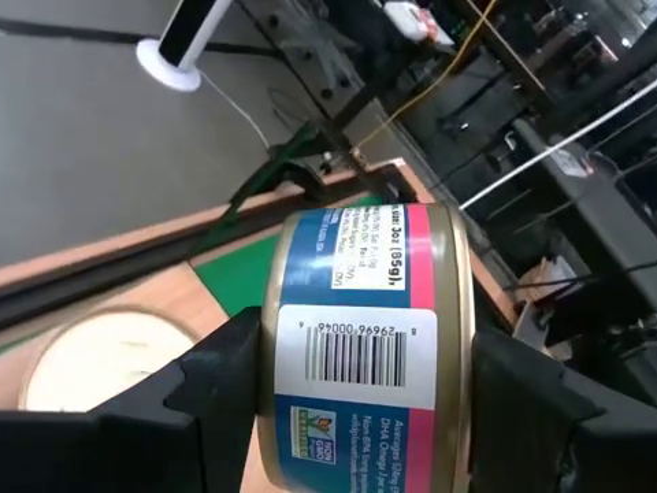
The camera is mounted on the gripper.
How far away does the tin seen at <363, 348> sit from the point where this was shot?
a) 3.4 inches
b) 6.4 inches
a
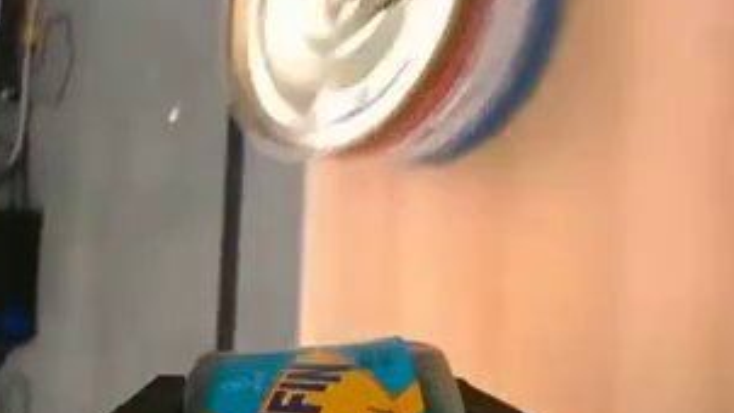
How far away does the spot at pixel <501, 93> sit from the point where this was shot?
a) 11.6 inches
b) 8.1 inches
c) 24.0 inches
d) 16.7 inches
b
